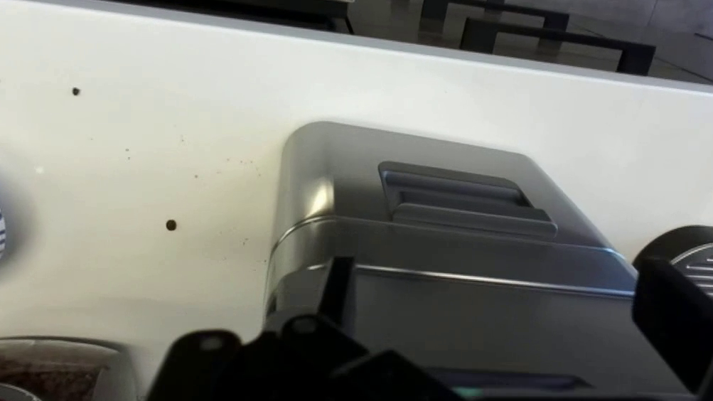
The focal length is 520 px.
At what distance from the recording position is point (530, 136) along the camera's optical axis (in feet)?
1.52

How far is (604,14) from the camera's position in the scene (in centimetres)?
125.7

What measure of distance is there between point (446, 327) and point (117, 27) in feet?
1.07

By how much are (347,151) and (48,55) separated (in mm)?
228

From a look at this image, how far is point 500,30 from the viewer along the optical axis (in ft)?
1.74

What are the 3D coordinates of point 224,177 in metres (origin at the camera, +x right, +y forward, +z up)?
(-0.113, 0.460, 0.019)

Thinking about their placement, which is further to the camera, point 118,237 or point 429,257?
point 118,237

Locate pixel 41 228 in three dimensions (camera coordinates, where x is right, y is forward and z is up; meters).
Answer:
(-0.269, 0.470, -0.025)

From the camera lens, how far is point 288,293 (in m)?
0.25

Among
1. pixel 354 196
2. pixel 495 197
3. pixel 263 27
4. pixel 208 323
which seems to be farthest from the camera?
pixel 208 323

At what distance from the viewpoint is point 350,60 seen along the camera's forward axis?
0.42 m

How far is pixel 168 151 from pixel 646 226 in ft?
1.53

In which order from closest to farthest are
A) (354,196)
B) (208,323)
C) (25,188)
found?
(354,196)
(25,188)
(208,323)

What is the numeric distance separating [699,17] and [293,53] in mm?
1301

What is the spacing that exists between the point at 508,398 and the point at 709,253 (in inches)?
20.52

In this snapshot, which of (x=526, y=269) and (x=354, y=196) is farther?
(x=354, y=196)

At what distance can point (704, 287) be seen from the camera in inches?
20.43

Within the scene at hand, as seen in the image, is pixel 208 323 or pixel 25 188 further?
pixel 208 323

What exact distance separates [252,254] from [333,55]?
0.20m

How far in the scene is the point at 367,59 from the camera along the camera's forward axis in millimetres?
421

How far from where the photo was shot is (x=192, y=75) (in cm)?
41.8

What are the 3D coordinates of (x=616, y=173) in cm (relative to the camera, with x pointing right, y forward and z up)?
(25.1, 48.8, 2.7)

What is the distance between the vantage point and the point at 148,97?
1.391 ft
